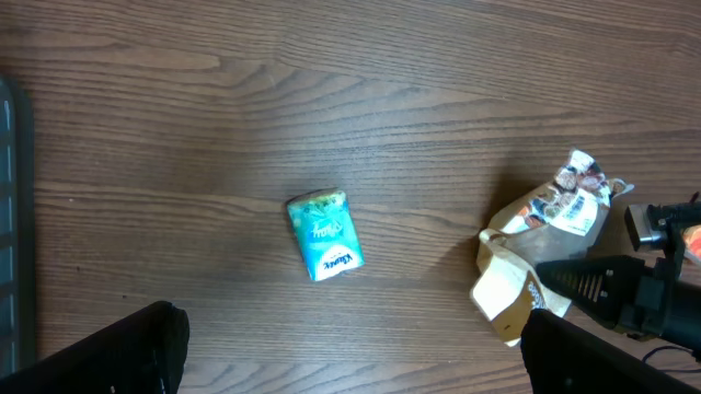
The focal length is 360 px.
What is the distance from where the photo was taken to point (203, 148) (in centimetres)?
31.6

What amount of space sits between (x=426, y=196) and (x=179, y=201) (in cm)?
23.3

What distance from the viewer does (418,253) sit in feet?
1.188

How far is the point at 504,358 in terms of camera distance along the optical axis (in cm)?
39.3

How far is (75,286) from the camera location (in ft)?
1.012

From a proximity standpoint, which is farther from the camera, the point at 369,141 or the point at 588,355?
the point at 369,141

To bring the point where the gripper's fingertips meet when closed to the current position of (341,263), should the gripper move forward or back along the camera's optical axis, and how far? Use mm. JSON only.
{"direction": "forward", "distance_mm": 226}

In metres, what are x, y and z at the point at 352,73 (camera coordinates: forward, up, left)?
(0.332, 0.117, 0.001)

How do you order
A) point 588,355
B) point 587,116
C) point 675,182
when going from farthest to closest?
point 675,182
point 587,116
point 588,355

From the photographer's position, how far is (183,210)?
1.044 feet

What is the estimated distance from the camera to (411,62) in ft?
1.118

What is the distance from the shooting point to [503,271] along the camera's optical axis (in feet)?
1.113

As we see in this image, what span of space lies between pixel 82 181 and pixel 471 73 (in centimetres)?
36.9

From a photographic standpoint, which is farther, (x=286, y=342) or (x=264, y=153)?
(x=286, y=342)

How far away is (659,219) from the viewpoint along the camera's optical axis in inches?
12.82

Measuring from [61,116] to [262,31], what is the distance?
182 mm

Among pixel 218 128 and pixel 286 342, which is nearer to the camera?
pixel 218 128

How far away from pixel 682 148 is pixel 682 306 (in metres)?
0.218

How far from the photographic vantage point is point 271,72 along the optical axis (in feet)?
1.047

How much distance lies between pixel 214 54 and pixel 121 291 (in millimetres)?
227

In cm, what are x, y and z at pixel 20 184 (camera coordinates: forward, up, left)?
(27.5, 1.1, 26.0)

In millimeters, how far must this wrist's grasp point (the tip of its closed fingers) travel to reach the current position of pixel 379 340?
293

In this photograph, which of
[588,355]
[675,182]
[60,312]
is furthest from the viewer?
[675,182]

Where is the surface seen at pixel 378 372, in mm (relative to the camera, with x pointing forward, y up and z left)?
(368, -181, -27)

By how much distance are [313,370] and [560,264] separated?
0.266 metres

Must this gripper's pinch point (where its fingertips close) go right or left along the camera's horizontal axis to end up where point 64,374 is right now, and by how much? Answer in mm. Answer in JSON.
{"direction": "left", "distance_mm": 48}

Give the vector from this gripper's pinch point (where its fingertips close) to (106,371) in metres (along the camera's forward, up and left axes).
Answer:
(-0.027, 0.000, 0.047)
